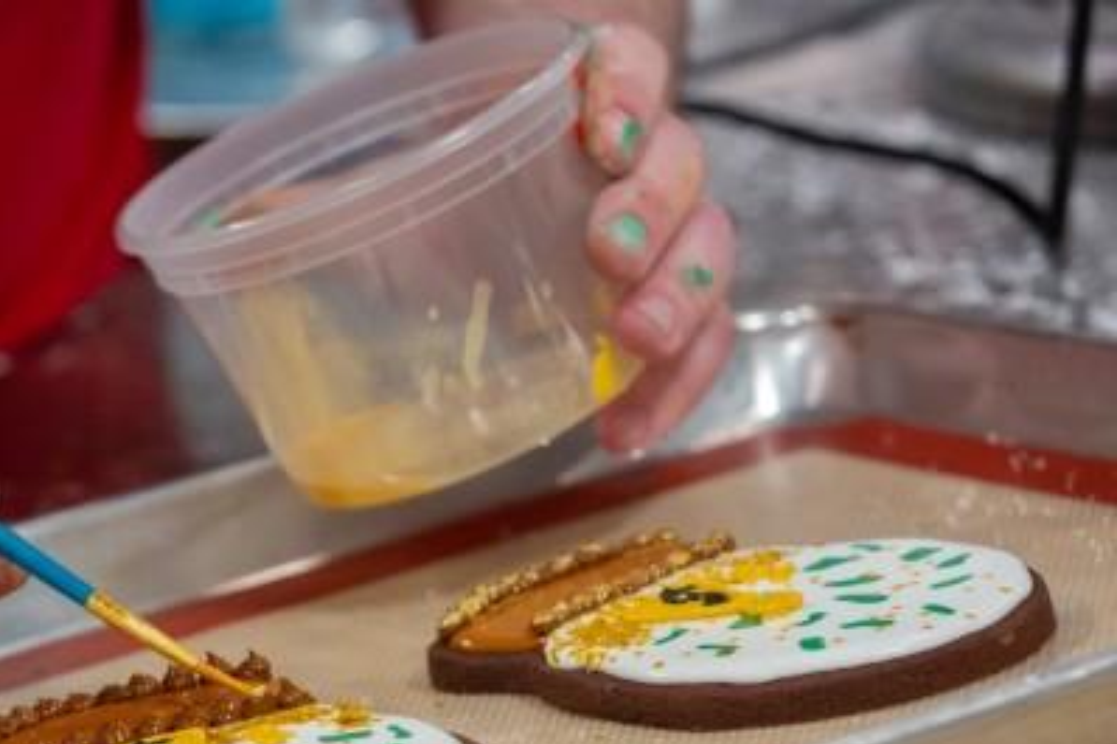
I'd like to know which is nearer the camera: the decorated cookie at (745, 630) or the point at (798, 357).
decorated cookie at (745, 630)
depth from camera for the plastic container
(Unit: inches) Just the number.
41.3
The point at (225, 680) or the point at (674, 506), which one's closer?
point at (225, 680)
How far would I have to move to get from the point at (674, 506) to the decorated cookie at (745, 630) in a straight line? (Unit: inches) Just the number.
6.6
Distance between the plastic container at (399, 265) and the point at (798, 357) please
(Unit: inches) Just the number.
7.0
